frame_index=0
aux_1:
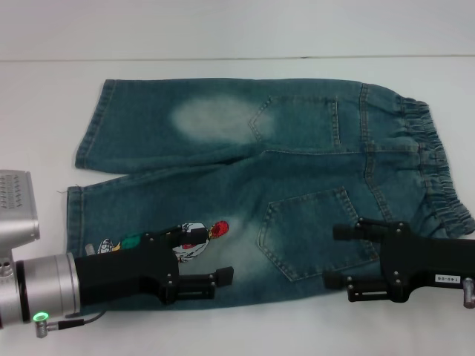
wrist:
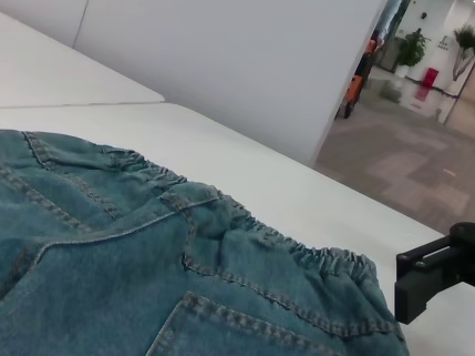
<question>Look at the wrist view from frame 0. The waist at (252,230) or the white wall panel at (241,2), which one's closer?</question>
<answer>The waist is closest.</answer>
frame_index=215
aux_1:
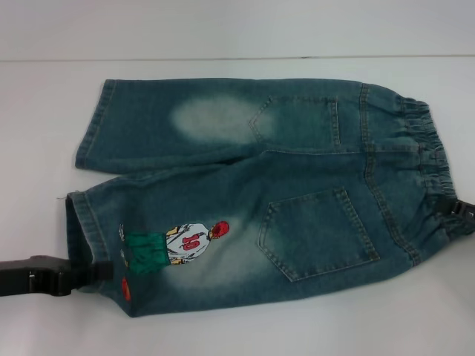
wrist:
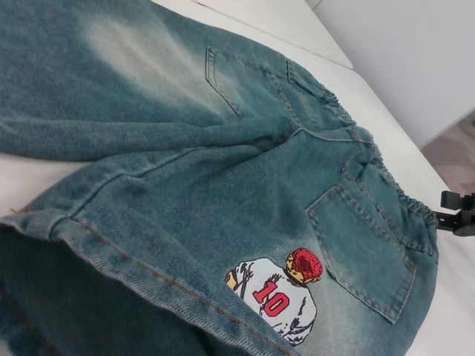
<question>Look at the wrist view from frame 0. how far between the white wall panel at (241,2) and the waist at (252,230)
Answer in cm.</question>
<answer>I get 47.3cm.</answer>
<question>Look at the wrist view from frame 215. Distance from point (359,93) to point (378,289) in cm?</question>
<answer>I'd say 51.9cm.</answer>
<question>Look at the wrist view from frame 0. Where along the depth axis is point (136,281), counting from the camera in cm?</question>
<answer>I'd say 37.1cm.</answer>
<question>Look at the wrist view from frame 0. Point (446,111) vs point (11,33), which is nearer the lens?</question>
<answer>The closer one is point (11,33).</answer>
